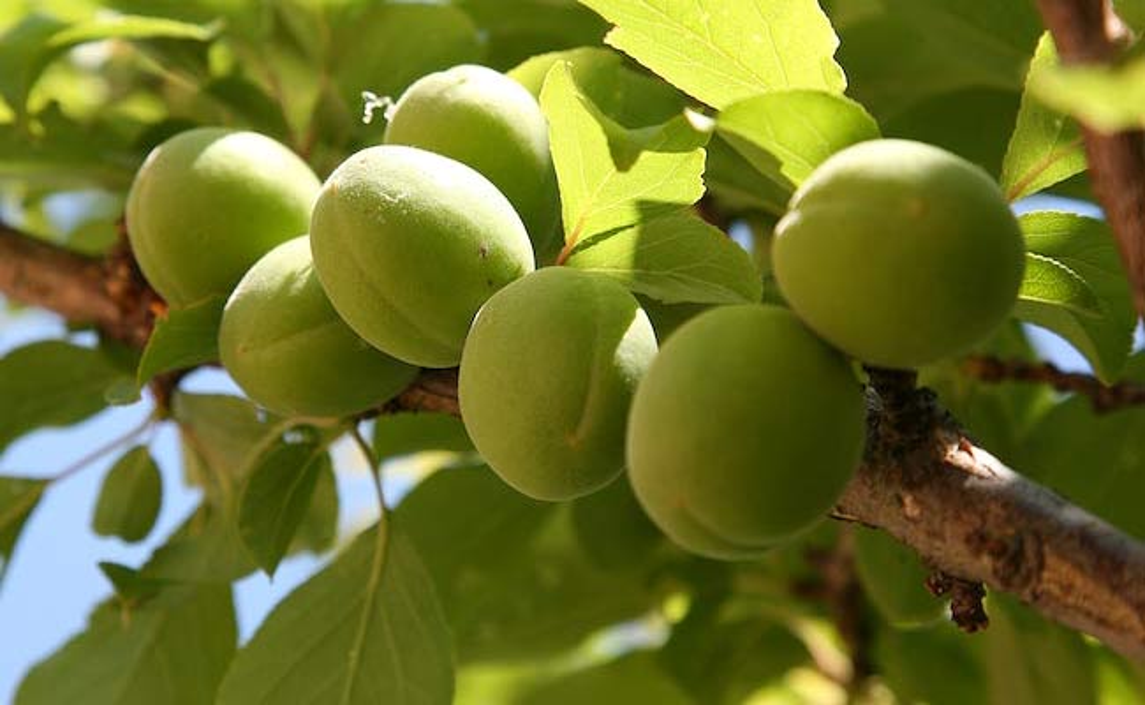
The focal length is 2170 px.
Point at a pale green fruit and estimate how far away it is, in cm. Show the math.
Location: (744, 430)
Opposite edges: (691, 550), (795, 318)
Apparent span = sqrt((795 - 691)^2 + (550 - 318)^2) = 254 px
Actual span: about 3.7 cm
Depth = focal length * actual span / apparent span = 2170 * 3.7 / 254 = 31.6 cm
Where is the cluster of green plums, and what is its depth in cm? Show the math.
Location: (557, 326)
Opposite edges: (134, 242), (987, 333)
Apparent span = sqrt((987 - 134)^2 + (333 - 242)^2) = 858 px
Actual span: about 13.6 cm
Depth = focal length * actual span / apparent span = 2170 * 13.6 / 858 = 34.4 cm
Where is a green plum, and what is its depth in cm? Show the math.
Location: (899, 252)
Opposite edges: (775, 233), (1022, 272)
Apparent span = sqrt((1022 - 775)^2 + (272 - 233)^2) = 250 px
Actual span: about 3.6 cm
Depth = focal length * actual span / apparent span = 2170 * 3.6 / 250 = 31.2 cm
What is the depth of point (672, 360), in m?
0.32
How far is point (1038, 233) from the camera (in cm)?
36.8
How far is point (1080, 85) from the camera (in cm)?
25.4
